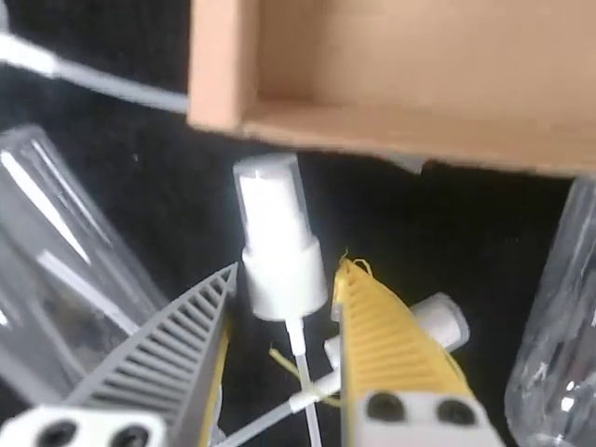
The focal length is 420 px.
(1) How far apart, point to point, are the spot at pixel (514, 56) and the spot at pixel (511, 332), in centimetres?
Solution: Between the spot at pixel (514, 56) and the spot at pixel (511, 332), the distance is 9.2 centimetres.
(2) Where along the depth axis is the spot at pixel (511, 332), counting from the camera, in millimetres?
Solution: Measured from the camera, the spot at pixel (511, 332) is 149 millimetres away.
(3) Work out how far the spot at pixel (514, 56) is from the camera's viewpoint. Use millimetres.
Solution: From the lens, the spot at pixel (514, 56) is about 122 millimetres away.
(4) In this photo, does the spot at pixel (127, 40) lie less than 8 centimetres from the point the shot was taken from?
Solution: No
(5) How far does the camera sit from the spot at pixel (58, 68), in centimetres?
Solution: The z-distance from the camera to the spot at pixel (58, 68) is 12.0 centimetres.
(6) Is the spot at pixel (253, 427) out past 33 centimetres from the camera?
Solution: No
